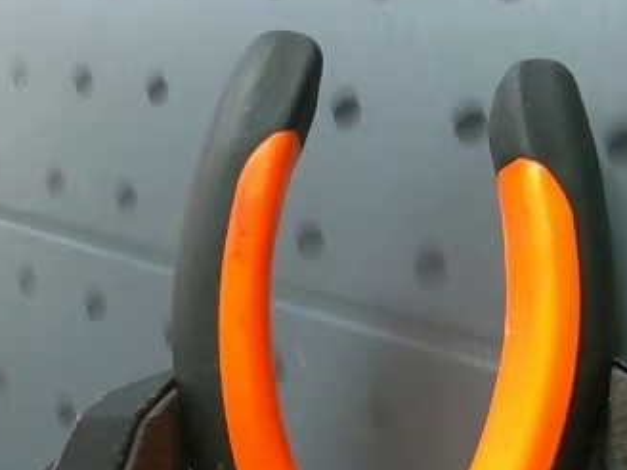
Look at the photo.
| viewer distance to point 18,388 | 16.9 centimeters. |
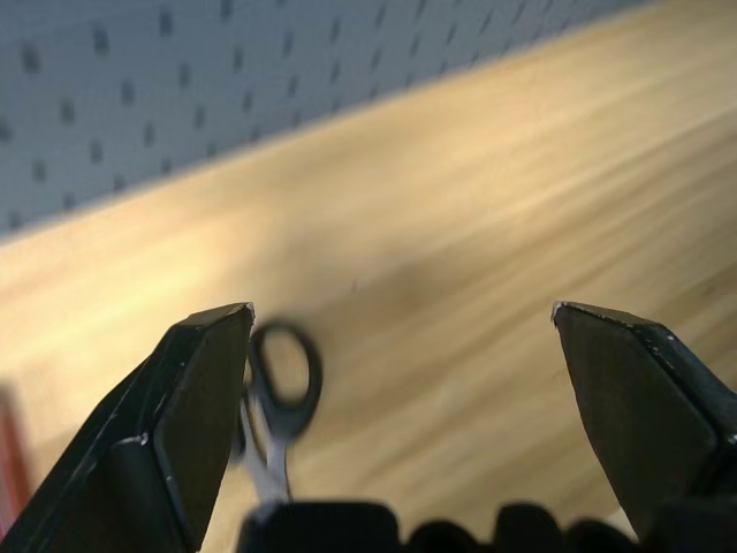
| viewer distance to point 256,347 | 19.8 centimeters. |
